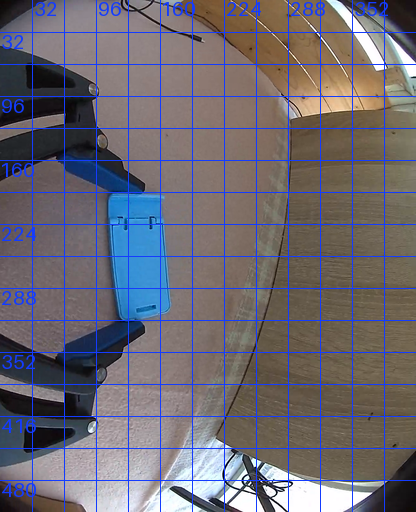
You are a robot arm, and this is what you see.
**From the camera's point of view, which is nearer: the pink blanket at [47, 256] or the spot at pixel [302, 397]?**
The pink blanket at [47, 256].

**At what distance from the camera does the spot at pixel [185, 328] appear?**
5.6 in.

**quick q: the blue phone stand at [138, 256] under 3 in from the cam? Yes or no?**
No.

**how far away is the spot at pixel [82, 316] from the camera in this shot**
4.0 in.

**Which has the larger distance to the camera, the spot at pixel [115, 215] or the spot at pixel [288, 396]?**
The spot at pixel [288, 396].

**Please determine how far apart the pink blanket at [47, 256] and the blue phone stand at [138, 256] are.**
2.3 in.

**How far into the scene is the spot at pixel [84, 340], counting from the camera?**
3.0 in.

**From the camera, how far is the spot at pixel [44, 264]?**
3.5 in.

